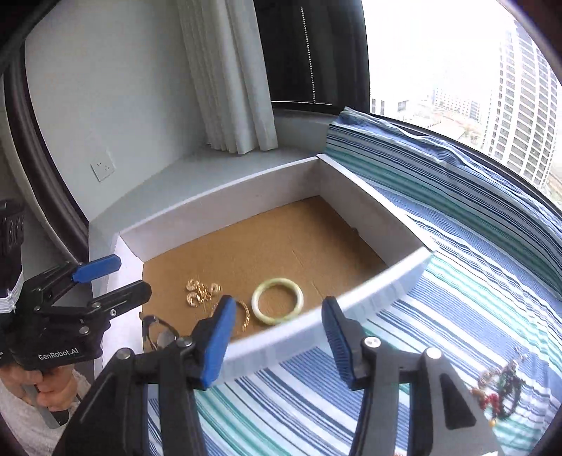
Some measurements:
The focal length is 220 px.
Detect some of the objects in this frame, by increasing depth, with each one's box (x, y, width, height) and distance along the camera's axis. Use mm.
1. white cardboard box: [101, 154, 335, 228]; 274 mm
2. pale green jade bangle: [251, 278, 53, 47]; 331 mm
3. gold earring: [186, 291, 15, 16]; 341 mm
4. white wall socket: [90, 150, 25, 32]; 600 mm

